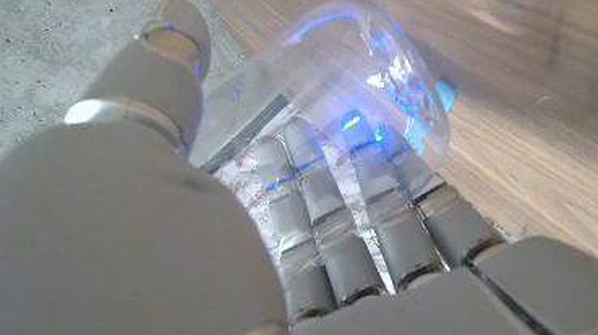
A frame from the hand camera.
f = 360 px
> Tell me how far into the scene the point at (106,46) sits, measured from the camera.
I'd say 31.0 inches.
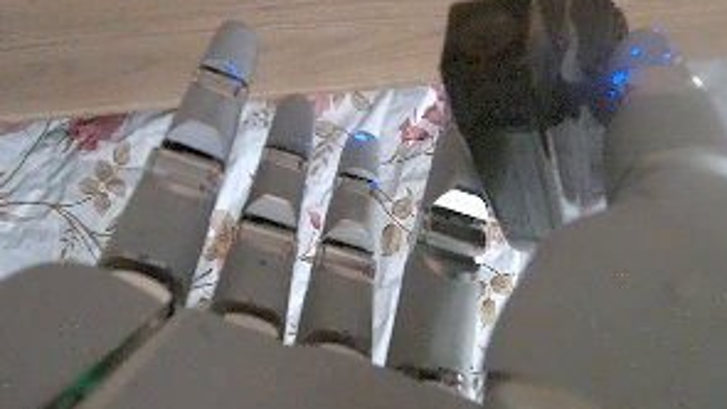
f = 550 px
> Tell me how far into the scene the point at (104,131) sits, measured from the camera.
I'd say 21.9 inches.
